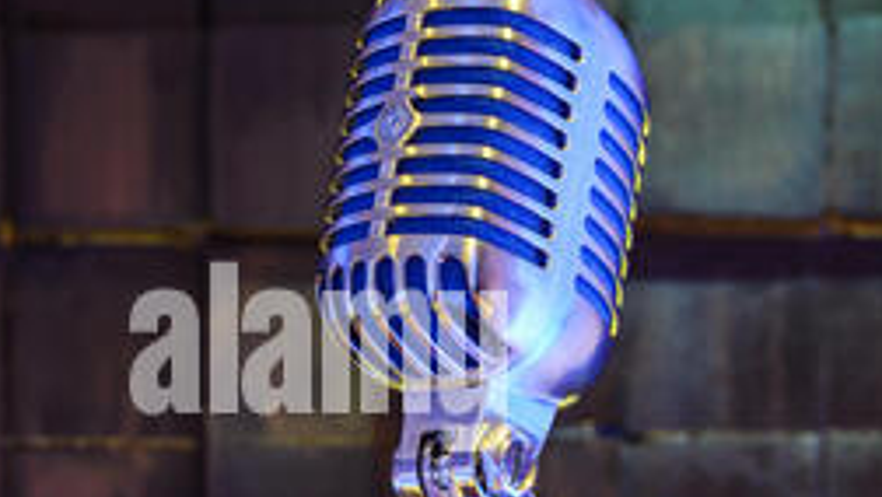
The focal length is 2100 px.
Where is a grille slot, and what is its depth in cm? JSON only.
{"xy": [491, 82], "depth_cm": 47.4}
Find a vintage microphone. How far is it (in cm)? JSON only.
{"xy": [502, 362], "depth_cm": 47.6}
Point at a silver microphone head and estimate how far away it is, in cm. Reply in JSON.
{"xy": [484, 183], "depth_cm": 46.9}
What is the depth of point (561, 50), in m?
0.478
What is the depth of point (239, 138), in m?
0.847
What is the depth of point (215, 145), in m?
0.847
